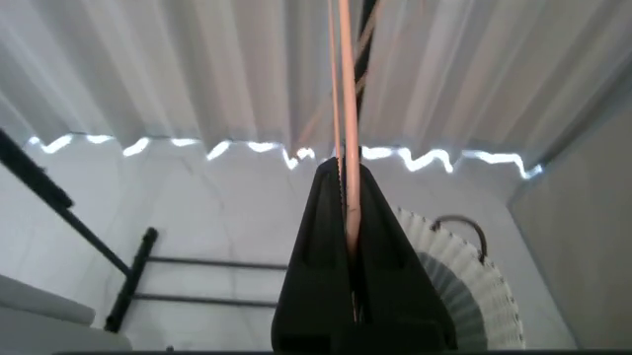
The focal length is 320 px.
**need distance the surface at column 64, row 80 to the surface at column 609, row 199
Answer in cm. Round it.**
208 centimeters

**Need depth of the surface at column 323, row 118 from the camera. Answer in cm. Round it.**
136 centimeters

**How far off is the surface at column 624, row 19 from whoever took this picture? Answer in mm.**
976 millimeters

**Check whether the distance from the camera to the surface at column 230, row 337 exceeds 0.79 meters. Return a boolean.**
True

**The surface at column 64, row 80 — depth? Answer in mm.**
1344 millimeters

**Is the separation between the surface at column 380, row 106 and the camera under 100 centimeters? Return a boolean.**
False

